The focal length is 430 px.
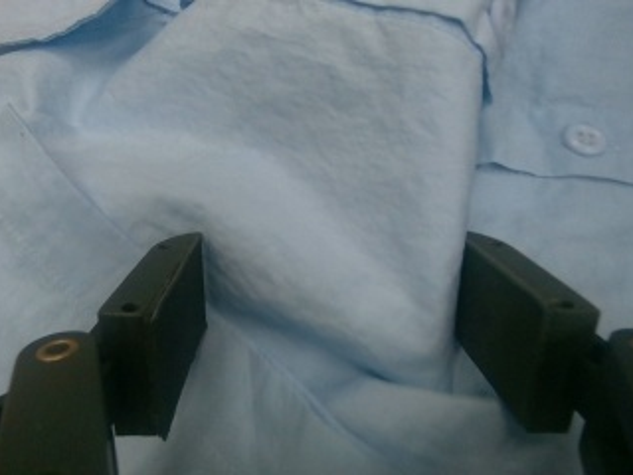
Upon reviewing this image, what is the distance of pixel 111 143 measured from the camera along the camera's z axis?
0.12m

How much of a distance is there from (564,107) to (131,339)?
123 mm

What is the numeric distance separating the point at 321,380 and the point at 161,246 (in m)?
0.04

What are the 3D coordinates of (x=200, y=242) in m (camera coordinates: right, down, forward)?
(-0.026, 0.001, 0.093)

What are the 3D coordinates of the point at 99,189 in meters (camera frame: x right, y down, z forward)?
(-0.057, -0.013, 0.108)

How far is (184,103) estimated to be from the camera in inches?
4.60

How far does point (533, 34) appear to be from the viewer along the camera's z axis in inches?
5.34

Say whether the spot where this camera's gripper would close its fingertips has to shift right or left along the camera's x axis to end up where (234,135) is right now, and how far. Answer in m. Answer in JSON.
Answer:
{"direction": "left", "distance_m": 0.023}

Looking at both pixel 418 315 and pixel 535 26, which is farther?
pixel 535 26

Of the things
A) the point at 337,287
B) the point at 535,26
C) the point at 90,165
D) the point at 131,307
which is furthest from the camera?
the point at 535,26

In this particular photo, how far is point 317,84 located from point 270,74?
1.4cm

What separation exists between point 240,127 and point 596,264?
89 millimetres

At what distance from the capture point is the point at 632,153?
0.365 ft

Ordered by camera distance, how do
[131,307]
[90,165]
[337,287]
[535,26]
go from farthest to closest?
[535,26]
[90,165]
[337,287]
[131,307]

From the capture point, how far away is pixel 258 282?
9.2cm

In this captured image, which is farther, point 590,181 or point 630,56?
point 630,56

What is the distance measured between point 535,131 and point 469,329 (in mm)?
60

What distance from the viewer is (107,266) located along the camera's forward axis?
0.10 m

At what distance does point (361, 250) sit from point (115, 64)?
0.372 ft

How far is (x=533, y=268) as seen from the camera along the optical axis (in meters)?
0.08

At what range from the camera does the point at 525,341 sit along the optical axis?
0.246ft

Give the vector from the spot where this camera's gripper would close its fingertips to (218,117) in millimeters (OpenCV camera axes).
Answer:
(-27, -39, 0)

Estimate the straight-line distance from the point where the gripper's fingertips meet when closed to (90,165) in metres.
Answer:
0.07

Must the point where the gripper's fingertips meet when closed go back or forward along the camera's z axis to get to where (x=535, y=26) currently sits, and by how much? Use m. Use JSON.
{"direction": "forward", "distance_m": 0.024}

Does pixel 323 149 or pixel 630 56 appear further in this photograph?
pixel 630 56

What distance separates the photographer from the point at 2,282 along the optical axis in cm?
9.9

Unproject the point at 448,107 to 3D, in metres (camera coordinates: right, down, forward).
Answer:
(0.029, -0.029, 0.097)
